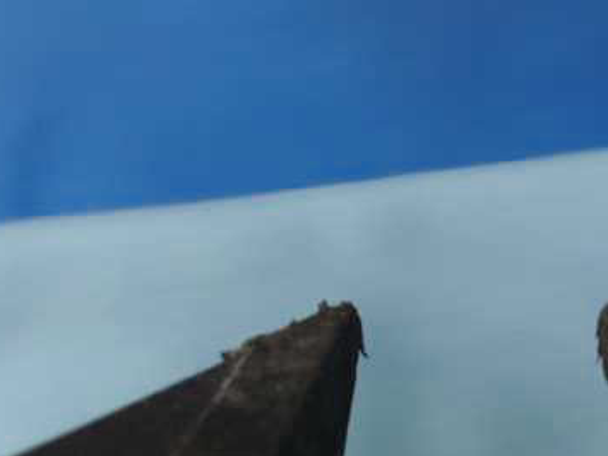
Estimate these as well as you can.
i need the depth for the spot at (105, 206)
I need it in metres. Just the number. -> 0.404
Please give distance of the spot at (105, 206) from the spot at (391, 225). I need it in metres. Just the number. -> 0.103
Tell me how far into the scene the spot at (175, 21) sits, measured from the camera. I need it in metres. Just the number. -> 0.462
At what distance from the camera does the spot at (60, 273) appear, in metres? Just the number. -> 0.371
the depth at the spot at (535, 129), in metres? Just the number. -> 0.406
